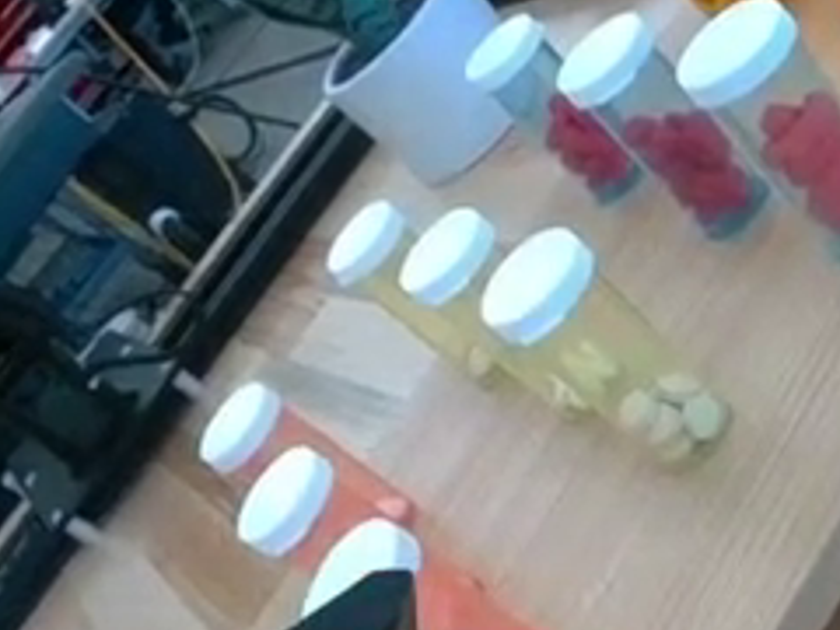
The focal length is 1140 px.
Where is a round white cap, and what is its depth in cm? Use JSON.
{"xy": [285, 505], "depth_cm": 26.4}
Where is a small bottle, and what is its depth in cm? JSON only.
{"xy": [750, 78], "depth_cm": 24.3}
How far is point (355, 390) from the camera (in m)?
0.532
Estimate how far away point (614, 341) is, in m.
0.256
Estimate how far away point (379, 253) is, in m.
0.322
